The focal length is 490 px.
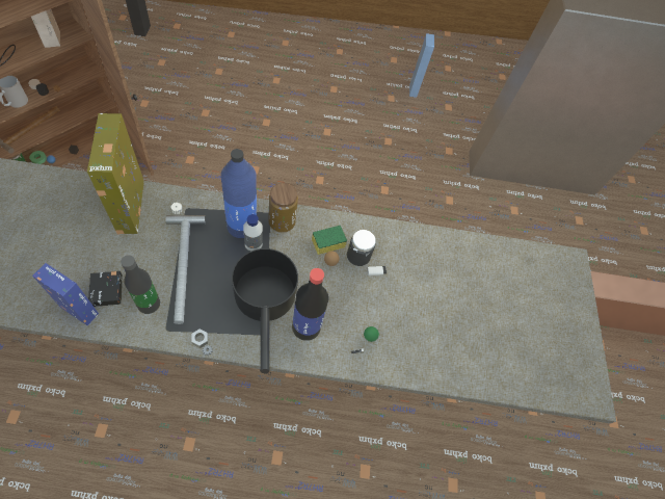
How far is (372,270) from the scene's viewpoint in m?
1.389

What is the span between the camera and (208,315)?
4.186 feet

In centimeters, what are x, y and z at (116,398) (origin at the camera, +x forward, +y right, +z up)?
(187.3, -84.5, -58.3)

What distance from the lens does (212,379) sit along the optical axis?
1957 mm

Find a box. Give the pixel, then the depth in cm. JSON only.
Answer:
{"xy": [105, 288], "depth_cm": 125.1}

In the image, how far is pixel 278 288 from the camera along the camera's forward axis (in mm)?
1337

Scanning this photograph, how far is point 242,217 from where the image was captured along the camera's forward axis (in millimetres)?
1318

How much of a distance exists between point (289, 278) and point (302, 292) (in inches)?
10.06

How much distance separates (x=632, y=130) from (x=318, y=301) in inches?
76.55

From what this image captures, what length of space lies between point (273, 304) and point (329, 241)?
0.784 ft

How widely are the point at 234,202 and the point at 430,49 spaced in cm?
184.3

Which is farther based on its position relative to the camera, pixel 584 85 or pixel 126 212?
pixel 584 85

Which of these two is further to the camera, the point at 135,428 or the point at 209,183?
the point at 209,183

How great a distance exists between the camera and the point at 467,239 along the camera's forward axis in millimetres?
1501

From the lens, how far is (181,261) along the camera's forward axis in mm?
1317

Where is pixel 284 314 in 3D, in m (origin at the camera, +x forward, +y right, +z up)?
(1.300, -0.130, -0.173)

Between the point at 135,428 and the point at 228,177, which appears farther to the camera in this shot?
the point at 135,428

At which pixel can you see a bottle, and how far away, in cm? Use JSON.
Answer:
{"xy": [253, 233], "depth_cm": 131.2}

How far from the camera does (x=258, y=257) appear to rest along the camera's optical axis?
1316 mm
